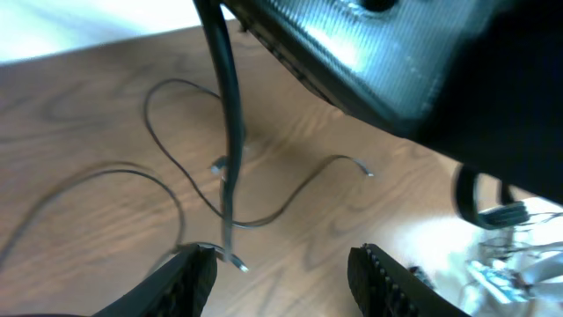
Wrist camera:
Can you measure the surface at <137, 61> to the surface at <431, 226>?
A: 786 mm B: 382 mm
A: 786 mm
Can you tell me whether the surface at <362, 59> or the surface at <431, 226> is closer to the camera?
A: the surface at <431, 226> B: the surface at <362, 59>
B: the surface at <362, 59>
the depth at the surface at <169, 161>?
A: 502 mm B: 810 mm
A: 502 mm
Given 1000 mm, is the surface at <137, 61> nearer the camera than that?
A: Yes B: No
A: Yes
From the camera's point of view, which is nearer: the surface at <340, 171> or the surface at <168, 179>?
A: the surface at <168, 179> B: the surface at <340, 171>
A: the surface at <168, 179>
How far from the camera would you say the surface at <389, 116> is?
A: 30 mm B: 50 mm
B: 50 mm
How far is the surface at <169, 161> away from the surface at <168, 179>?
A: 67 mm B: 33 mm
B: 33 mm
Distance between the surface at <362, 59> and the surface at <340, 171> please
A: 2798 mm B: 307 mm C: 1339 mm D: 641 mm
D: 641 mm
